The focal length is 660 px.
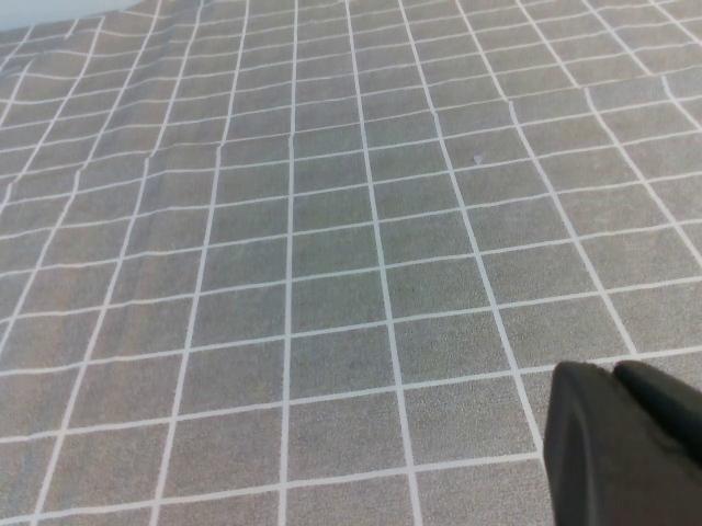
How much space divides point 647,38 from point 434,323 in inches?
12.40

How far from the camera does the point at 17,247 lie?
38.2 centimetres

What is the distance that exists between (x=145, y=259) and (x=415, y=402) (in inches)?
6.87

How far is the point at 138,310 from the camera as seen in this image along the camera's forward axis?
0.328 meters

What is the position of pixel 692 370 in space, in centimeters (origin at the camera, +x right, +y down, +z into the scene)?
(13.5, 3.6, 26.2)

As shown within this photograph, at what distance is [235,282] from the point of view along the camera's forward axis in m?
0.336

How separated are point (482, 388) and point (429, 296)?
0.058m

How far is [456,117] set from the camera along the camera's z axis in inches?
16.92

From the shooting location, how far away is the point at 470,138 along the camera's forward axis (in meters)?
0.410

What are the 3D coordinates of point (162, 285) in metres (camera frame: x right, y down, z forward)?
(-0.094, 0.004, 0.340)

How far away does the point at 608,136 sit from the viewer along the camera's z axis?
39.1cm

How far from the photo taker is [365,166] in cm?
40.1

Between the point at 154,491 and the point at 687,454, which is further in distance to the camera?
the point at 154,491

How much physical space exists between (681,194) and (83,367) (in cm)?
30.5

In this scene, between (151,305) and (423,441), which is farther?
(151,305)

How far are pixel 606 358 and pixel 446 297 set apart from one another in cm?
7.3

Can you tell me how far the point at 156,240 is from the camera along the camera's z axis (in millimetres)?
370

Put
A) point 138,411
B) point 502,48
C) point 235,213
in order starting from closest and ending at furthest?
point 138,411, point 235,213, point 502,48

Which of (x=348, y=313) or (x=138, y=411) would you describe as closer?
(x=138, y=411)

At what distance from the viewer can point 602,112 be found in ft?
1.351

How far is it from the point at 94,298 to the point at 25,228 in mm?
92

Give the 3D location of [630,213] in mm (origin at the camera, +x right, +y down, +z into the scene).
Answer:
(142, -33, 337)

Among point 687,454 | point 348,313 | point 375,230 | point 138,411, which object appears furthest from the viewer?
point 375,230
